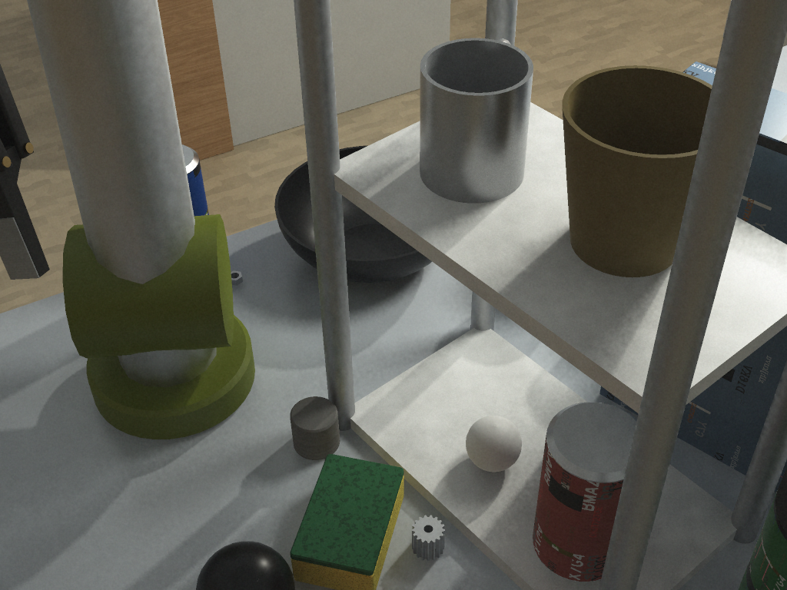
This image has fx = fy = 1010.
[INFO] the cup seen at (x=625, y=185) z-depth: 52.8 cm
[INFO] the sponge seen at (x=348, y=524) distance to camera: 72.3 cm
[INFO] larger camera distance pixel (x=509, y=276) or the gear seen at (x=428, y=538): the gear seen at (x=428, y=538)
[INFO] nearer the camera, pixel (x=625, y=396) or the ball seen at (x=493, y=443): pixel (x=625, y=396)
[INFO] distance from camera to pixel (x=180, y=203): 73.8 cm
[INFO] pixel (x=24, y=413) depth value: 85.0 cm
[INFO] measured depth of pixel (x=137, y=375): 81.9 cm
